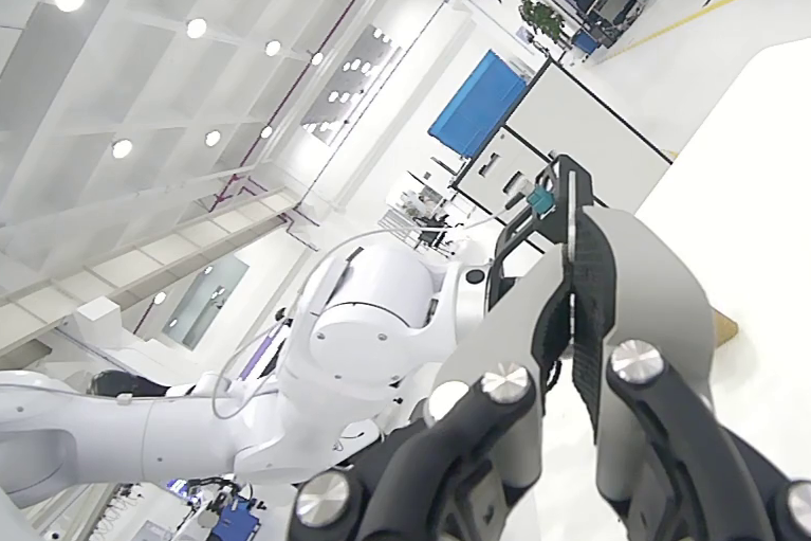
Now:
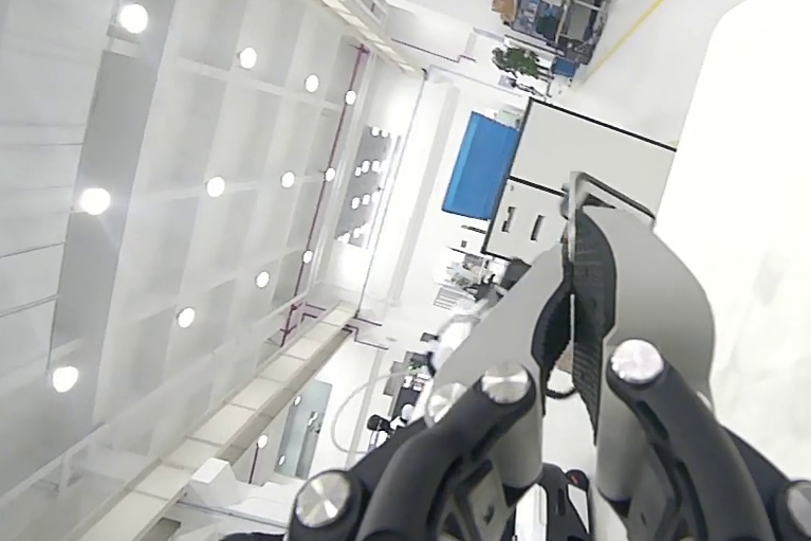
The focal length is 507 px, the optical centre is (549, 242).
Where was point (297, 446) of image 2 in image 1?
[193, 314]
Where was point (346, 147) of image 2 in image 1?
[342, 38]
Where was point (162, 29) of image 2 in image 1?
out of view
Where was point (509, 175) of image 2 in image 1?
[504, 123]
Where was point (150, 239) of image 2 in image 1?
[112, 57]
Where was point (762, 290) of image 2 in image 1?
[722, 292]
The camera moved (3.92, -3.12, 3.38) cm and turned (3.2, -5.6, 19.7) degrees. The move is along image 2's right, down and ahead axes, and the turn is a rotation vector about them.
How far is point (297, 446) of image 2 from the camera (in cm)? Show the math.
Match in image 1: (193, 314)
Lens distortion: too large to triangulate
Depth ≈ 633.6 cm
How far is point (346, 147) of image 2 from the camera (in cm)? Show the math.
Match in image 1: (342, 38)
Lens distortion: small
Without the rotation = (342, 38) rotated by (-3.2, 5.6, -19.7) degrees = (352, 145)
Shift in x = 352 - 346 = 6 px, too small to triangulate
Depth ≈ 650.5 cm
